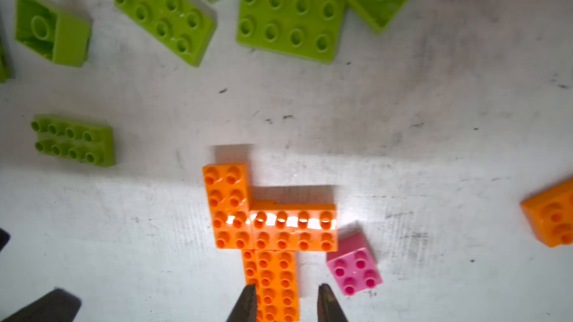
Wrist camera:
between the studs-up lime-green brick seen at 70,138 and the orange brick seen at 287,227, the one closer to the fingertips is the orange brick.
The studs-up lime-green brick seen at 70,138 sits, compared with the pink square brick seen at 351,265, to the left in the photo.
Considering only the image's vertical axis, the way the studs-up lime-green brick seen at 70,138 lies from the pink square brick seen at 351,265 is up.
